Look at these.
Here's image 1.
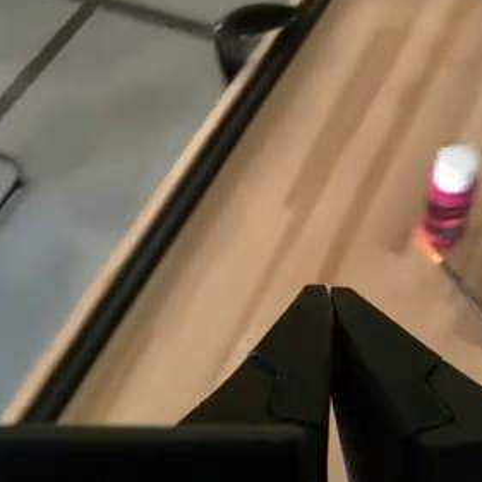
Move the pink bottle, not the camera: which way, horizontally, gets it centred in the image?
left
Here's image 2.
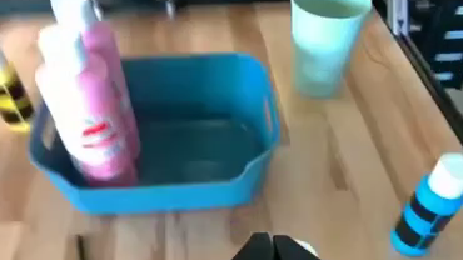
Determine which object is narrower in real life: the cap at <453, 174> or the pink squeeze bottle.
cap
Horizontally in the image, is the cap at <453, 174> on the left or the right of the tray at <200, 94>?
right
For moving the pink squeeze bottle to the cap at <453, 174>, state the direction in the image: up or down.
down
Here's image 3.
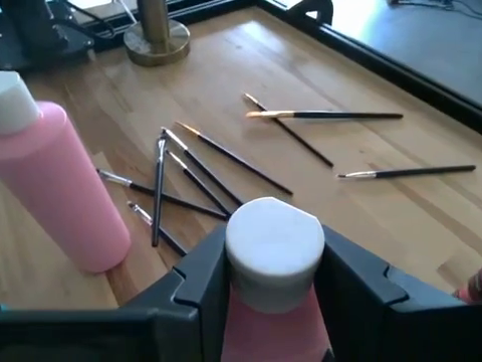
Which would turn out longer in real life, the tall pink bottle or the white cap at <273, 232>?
tall pink bottle
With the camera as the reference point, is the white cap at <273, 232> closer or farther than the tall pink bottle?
closer
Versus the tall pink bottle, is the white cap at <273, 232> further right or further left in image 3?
right
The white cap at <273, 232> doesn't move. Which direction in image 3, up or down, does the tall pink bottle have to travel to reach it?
down
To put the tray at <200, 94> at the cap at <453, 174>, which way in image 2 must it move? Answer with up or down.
down
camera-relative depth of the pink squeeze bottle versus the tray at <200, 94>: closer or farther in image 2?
closer
